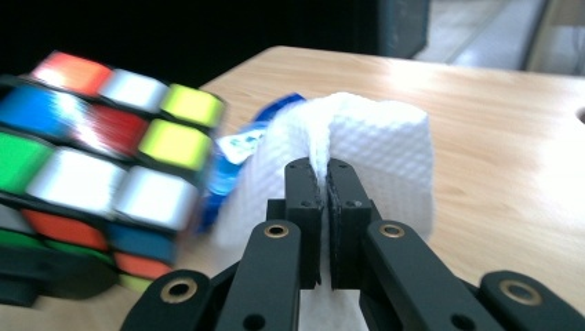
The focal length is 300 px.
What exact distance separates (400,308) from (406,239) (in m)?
0.020

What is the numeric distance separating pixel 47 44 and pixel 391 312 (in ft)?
3.115

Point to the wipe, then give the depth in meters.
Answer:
[373,159], 0.131 meters

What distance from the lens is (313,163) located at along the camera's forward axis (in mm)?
119

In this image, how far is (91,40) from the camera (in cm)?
78.5

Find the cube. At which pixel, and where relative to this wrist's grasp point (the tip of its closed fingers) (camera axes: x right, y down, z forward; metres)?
(104, 159), offset (-0.051, -0.008, -0.045)

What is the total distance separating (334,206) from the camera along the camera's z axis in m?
0.097

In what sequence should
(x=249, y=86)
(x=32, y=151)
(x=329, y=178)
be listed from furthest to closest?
(x=249, y=86) > (x=329, y=178) > (x=32, y=151)

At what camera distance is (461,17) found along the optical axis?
7.532 ft

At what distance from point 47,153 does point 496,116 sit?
0.392 m

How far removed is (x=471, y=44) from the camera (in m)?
1.890

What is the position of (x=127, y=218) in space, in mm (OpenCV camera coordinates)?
(-34, 11, 62)

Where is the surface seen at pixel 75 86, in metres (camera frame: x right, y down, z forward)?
(-0.054, -0.020, 0.074)

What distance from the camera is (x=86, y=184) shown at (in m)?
0.062

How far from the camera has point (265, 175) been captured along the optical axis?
0.132 m

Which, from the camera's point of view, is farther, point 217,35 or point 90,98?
point 217,35

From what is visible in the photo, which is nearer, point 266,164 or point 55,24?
point 266,164

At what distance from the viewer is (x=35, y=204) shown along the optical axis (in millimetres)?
59
